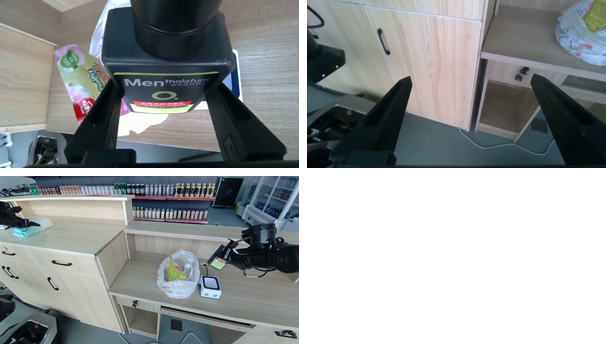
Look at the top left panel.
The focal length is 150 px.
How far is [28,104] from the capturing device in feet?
1.704

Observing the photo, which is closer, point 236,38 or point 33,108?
point 236,38

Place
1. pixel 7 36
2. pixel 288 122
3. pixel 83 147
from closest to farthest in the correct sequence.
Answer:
pixel 83 147 < pixel 288 122 < pixel 7 36

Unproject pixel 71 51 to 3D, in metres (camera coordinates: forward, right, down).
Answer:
(0.287, -0.146, -0.061)

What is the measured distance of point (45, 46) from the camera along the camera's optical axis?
1.817 feet

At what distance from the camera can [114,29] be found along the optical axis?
77 millimetres

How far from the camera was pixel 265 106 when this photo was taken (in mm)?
277

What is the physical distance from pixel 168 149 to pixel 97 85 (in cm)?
21.5

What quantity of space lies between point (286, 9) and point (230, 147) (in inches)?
13.28

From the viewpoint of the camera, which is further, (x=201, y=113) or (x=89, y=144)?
(x=201, y=113)

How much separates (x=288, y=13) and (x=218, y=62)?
1.076ft

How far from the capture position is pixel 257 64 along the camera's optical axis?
0.291 meters

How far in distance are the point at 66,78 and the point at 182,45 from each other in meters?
0.255

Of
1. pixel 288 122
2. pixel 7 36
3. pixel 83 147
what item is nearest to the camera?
pixel 83 147

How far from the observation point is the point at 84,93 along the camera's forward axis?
0.255 m

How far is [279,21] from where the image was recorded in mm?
281

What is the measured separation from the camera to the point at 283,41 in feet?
0.907

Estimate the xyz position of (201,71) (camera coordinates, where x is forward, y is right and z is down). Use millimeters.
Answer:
(75, 26, -6)

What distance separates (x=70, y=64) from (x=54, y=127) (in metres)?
0.335

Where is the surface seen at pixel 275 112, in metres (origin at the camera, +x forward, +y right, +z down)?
(0.270, 0.230, 0.053)

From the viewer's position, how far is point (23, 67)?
506 mm

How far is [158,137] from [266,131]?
30.0 centimetres

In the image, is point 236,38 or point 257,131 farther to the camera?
point 236,38
